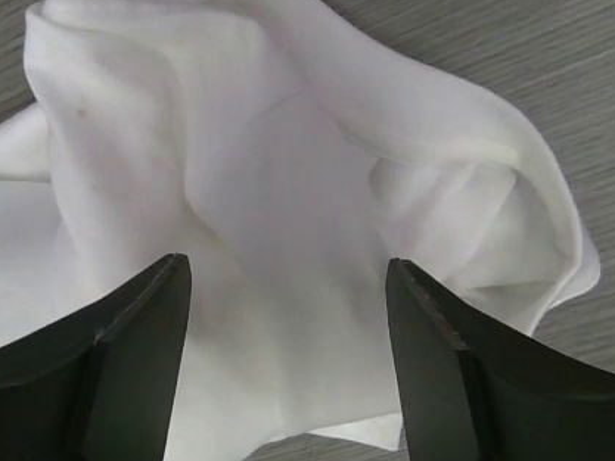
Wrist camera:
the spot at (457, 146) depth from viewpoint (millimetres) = 165
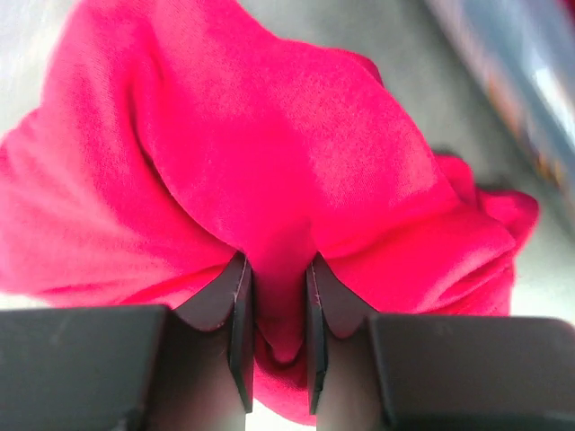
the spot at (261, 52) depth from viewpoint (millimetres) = 144
